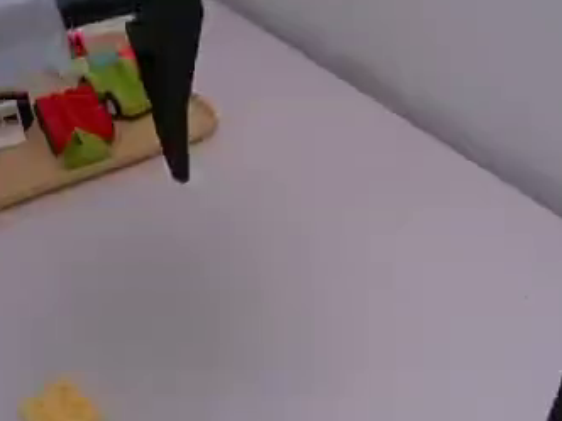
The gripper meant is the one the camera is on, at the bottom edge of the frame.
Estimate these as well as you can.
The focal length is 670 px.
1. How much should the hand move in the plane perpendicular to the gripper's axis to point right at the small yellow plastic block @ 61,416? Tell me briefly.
Approximately 9.9cm to the left and 21.9cm down.
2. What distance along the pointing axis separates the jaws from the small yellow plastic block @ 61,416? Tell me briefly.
Roughly 20.1cm.
